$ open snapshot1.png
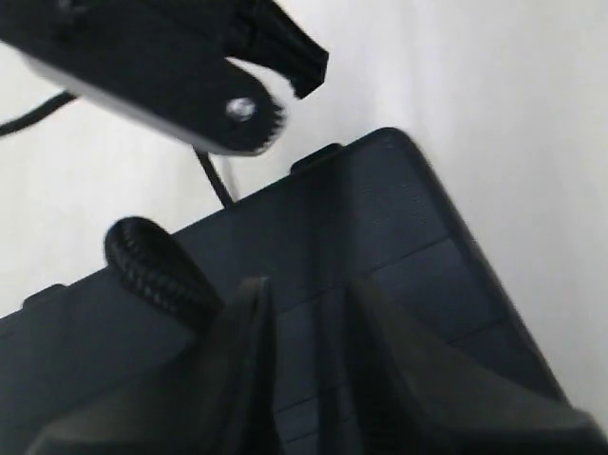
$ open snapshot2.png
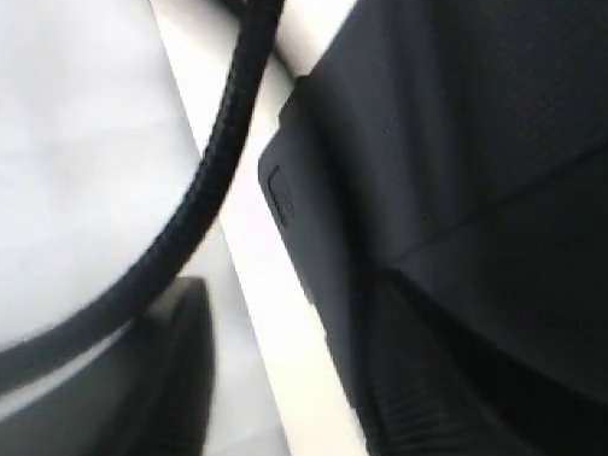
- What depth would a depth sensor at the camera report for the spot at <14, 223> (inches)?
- 17.1in
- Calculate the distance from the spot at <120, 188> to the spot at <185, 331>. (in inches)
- 15.6in
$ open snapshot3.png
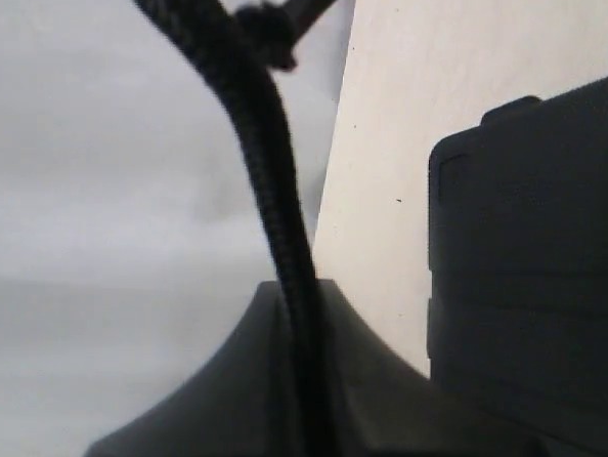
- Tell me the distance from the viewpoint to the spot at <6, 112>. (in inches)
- 14.9in
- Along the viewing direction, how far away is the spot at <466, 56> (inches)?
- 12.0in
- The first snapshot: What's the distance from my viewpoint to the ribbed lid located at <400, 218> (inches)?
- 8.4in
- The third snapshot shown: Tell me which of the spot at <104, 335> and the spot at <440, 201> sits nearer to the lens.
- the spot at <440, 201>
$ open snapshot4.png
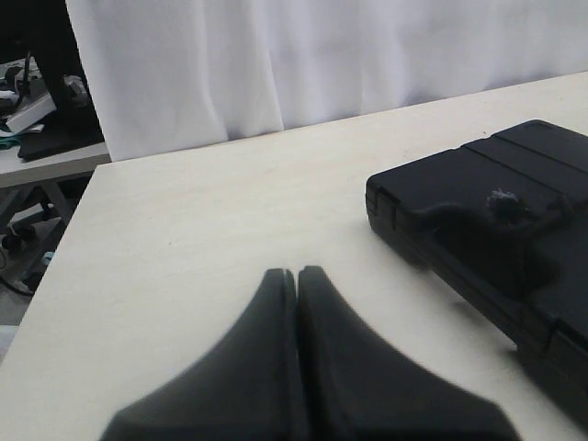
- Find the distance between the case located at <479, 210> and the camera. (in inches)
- 13.6in
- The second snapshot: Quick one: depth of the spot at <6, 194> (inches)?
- 17.1in
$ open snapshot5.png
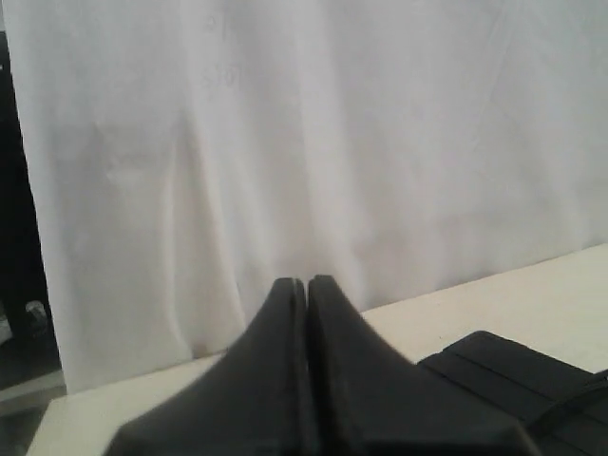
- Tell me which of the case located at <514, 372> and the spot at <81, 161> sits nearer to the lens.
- the case located at <514, 372>
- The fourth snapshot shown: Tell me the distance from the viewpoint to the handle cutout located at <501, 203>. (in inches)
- 13.3in
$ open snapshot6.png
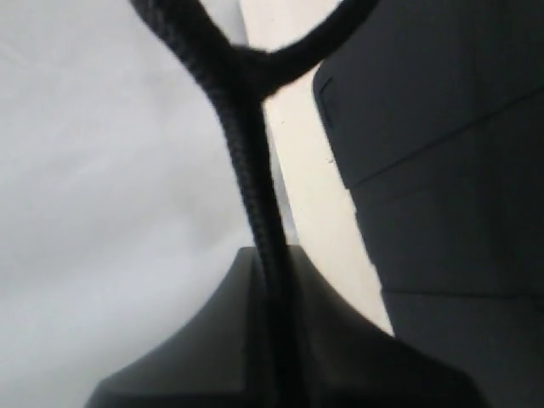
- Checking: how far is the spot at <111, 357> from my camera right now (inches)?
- 16.4in
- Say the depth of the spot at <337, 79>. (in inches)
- 7.2in
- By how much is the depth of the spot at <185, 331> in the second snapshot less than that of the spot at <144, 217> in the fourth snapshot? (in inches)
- 17.3in
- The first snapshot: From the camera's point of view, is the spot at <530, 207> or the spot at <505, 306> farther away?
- the spot at <530, 207>
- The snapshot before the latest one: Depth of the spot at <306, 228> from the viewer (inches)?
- 28.1in
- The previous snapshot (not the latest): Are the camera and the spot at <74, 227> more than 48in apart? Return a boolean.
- false
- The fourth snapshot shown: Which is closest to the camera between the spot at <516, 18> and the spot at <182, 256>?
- the spot at <182, 256>
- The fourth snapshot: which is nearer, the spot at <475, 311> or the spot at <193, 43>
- the spot at <475, 311>
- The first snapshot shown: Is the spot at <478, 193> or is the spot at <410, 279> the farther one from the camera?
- the spot at <478, 193>
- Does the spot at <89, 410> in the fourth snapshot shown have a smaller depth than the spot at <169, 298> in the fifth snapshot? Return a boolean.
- true
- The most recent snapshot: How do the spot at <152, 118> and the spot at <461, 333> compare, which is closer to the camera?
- the spot at <461, 333>
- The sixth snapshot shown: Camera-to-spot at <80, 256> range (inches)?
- 16.3in
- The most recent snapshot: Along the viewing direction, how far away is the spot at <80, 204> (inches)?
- 16.5in
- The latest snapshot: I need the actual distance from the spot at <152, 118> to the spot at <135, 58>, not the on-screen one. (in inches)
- 2.6in
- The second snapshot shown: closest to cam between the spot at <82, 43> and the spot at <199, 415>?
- the spot at <199, 415>
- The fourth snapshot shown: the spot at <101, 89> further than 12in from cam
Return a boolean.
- true
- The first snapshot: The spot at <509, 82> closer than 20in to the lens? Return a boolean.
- true
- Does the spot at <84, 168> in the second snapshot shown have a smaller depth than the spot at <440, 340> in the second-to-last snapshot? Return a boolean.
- true
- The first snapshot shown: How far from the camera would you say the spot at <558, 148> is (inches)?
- 10.0in
